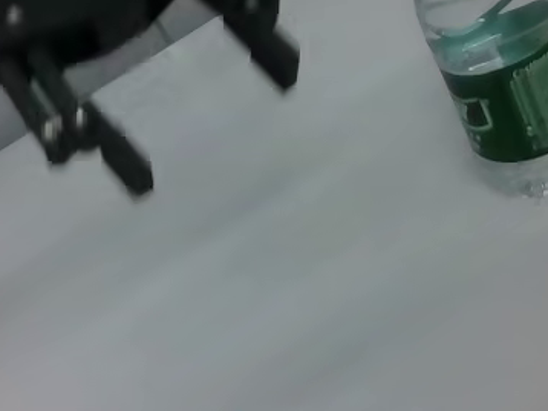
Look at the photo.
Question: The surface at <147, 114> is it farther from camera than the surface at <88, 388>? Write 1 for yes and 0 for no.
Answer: 1

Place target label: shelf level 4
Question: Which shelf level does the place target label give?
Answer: level 4

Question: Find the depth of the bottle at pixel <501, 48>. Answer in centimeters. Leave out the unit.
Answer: 40.3

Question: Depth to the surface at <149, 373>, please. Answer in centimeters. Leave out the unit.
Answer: 49.3

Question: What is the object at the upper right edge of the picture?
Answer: a clear plastic bottle

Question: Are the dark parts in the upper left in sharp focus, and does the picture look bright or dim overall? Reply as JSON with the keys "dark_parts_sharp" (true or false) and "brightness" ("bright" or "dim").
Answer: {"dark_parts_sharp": false, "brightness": "dim"}

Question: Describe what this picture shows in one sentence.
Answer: Blurry black gripper fingers reach in from the upper left over a mostly bare, pale surface, with a clear bottle with a green label partly in view at the upper right.

